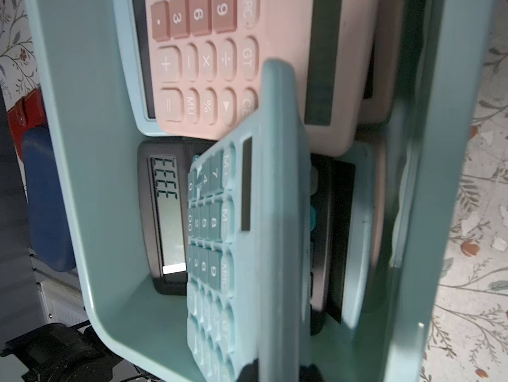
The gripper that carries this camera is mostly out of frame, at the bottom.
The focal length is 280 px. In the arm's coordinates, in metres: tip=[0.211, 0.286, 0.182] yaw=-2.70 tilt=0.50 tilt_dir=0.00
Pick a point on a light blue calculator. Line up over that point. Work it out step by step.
Light blue calculator: at (230, 178)
Spot straight below the gripper: (348, 276)
Offset right in the picture ≈ -0.042 m
Offset up in the picture ≈ 0.058 m
Picture right, in the arm's axes = (cos(yaw), sin(yaw)) = (cos(-2.70), sin(-2.70)) = (-0.904, -0.427)
Picture up, in the arm's axes = (-sin(yaw), cos(yaw)) = (0.427, -0.904)
Move = offset right · picture right + offset up · picture up = -0.042 · (-0.904, -0.427) + 0.058 · (0.427, -0.904) = (0.063, -0.034) m
New position = tip + move = (0.211, 0.286) + (0.063, -0.034) = (0.274, 0.252) m
Distance to move = √(0.063² + (-0.034)²) = 0.072 m
Lined up already (within 0.02 m)? 0.072 ≥ 0.02, so no
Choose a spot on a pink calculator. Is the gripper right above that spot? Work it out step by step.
Pink calculator: at (222, 22)
Spot straight below the gripper: (348, 276)
Offset right in the picture ≈ -0.064 m
Offset up in the picture ≈ 0.127 m
Picture right, in the arm's axes = (cos(yaw), sin(yaw)) = (cos(-2.70), sin(-2.70)) = (-0.904, -0.427)
Picture up, in the arm's axes = (-sin(yaw), cos(yaw)) = (0.427, -0.904)
Move = offset right · picture right + offset up · picture up = -0.064 · (-0.904, -0.427) + 0.127 · (0.427, -0.904) = (0.112, -0.087) m
New position = tip + move = (0.211, 0.286) + (0.112, -0.087) = (0.323, 0.199) m
Distance to move = √(0.112² + (-0.087)²) = 0.142 m
Lined up (within 0.02 m)? 0.142 ≥ 0.02, so no
